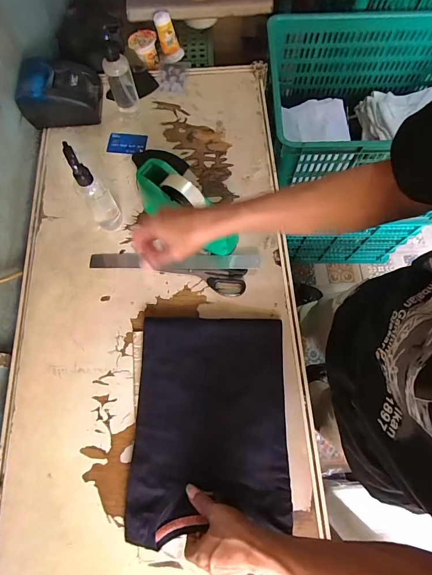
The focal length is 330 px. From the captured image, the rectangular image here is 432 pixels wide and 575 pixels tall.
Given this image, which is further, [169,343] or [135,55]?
[135,55]

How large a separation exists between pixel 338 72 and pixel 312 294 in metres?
0.713

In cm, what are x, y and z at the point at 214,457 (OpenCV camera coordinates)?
(-0.1, 25.7, 50.5)

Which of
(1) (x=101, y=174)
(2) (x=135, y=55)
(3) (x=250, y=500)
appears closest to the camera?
(3) (x=250, y=500)

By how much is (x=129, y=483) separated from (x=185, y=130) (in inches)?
26.82

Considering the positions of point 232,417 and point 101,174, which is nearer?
point 232,417

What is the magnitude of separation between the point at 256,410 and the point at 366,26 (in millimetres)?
975

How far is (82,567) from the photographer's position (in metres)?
0.479

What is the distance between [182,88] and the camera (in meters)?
0.747

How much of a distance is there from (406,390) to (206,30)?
1.024 meters

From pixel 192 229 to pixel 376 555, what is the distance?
401mm

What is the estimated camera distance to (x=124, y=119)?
2.367 feet

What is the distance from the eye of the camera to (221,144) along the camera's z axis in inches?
27.49

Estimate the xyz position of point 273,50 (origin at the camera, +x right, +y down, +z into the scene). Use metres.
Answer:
(0.156, -0.644, 0.863)

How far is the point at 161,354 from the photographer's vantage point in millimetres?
552

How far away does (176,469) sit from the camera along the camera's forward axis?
0.500 meters

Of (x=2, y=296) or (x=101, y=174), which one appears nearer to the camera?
(x=2, y=296)

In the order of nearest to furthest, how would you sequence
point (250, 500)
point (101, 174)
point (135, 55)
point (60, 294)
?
point (250, 500)
point (60, 294)
point (101, 174)
point (135, 55)

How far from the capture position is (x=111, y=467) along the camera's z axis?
0.519 m

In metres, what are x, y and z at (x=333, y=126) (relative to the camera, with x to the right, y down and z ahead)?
(0.344, -0.470, 0.934)

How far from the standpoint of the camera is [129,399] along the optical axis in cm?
54.8

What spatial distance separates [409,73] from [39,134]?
104.0 centimetres

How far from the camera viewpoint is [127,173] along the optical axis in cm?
67.9
